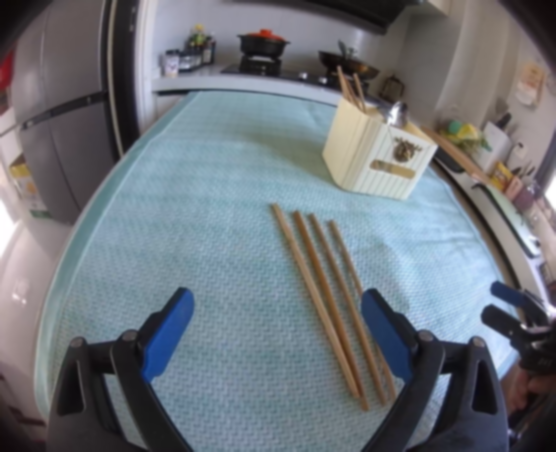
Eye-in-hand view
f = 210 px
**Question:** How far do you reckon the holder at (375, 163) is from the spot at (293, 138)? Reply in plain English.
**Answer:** Close to 20.1 centimeters.

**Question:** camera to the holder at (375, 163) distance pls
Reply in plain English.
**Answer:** 28.1 centimeters from the camera.

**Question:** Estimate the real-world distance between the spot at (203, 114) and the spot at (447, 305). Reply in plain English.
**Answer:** About 61.0 centimeters apart.

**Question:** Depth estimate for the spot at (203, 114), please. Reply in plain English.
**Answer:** Around 45.0 centimeters.

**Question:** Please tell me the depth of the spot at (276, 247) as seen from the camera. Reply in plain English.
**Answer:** I'd estimate 22.6 centimeters.

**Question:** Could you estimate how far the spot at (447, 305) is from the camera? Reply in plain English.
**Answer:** 20.5 centimeters or so.

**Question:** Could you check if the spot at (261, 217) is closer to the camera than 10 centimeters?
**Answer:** no

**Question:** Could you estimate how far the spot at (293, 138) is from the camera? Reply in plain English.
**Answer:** Estimated at 42.0 centimeters.

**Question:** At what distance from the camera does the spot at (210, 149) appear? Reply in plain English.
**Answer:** 33.6 centimeters or so.

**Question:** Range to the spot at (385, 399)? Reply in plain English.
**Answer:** Approximately 12.6 centimeters.

